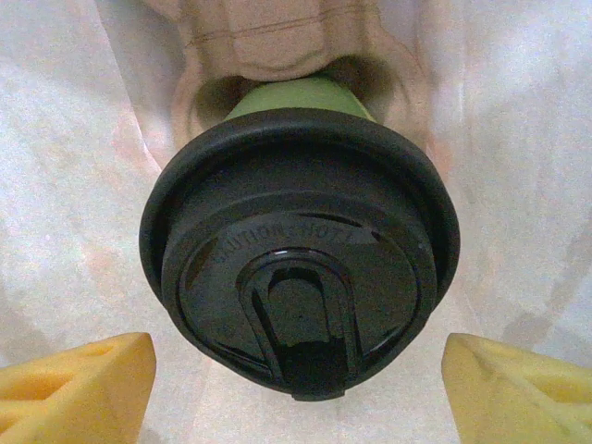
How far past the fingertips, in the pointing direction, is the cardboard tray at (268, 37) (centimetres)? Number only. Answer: 8.1
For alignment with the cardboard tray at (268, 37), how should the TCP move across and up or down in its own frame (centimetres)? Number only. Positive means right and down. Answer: -1.2, -7.3
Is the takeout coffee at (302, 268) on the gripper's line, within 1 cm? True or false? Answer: false
